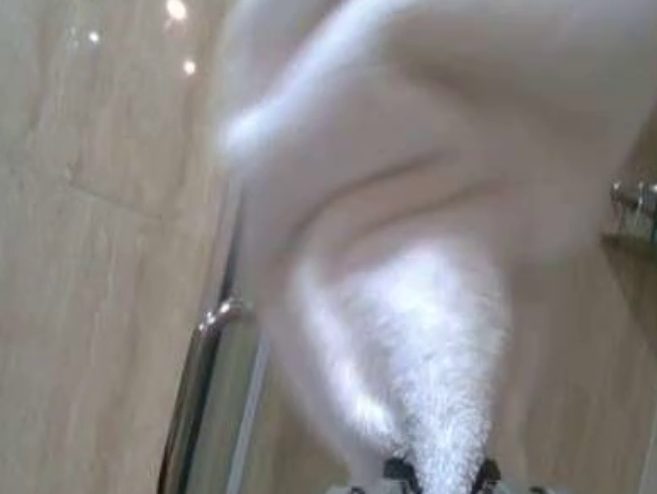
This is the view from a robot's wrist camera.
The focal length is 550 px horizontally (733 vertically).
Query: What's the depth of pixel [170, 299] in this frame?
Result: approximately 90.2 centimeters
Query: How much depth separates pixel [63, 179] from pixel [613, 455]?
Result: approximately 16.1 centimeters
Query: nearer the camera? pixel [202, 426] or pixel [87, 299]
Result: pixel [202, 426]
